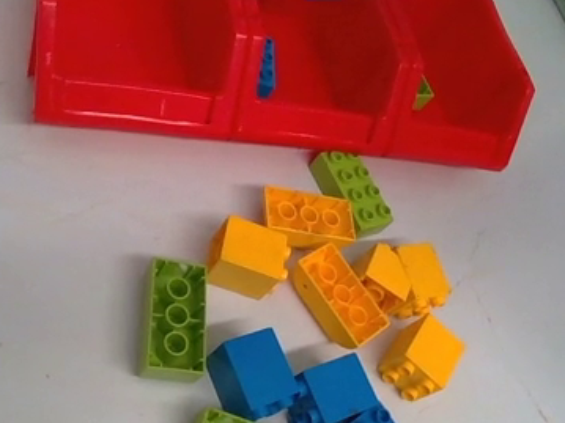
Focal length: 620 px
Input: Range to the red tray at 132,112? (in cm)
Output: Approximately 36.5 cm.
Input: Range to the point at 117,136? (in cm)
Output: Approximately 39.3 cm.
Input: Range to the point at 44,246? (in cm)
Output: Approximately 33.4 cm.
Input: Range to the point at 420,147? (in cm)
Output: Approximately 46.6 cm.
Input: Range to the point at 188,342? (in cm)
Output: Approximately 31.9 cm.
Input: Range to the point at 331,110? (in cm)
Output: Approximately 42.5 cm.
